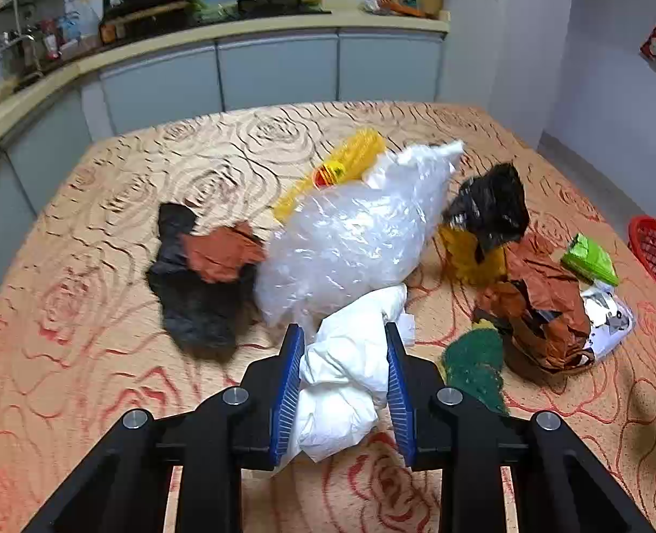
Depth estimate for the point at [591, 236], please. Approximately 0.260 meters
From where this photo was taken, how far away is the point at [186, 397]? Approximately 0.165 meters
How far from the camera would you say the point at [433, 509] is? Approximately 0.124 meters
